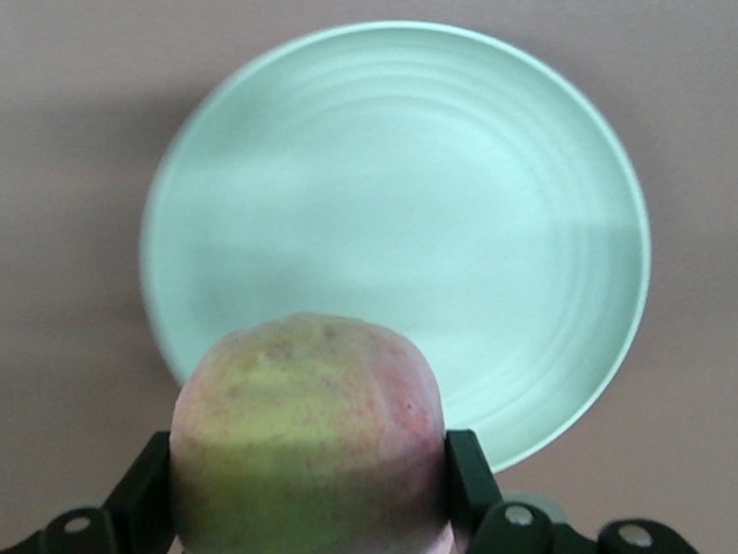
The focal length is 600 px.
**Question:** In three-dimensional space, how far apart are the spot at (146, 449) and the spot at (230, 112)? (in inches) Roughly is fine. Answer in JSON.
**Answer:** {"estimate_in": 6}

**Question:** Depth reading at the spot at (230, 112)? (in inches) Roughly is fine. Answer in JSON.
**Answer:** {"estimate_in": 10}

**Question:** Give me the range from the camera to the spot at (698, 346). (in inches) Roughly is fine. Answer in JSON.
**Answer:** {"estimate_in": 12}

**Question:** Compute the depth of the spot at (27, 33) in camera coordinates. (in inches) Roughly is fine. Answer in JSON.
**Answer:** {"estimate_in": 10}

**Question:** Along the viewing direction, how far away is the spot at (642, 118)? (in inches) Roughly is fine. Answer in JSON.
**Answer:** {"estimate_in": 11}

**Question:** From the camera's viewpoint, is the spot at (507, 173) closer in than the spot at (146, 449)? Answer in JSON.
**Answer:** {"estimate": false}

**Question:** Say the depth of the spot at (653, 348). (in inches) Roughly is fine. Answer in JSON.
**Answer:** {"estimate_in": 12}

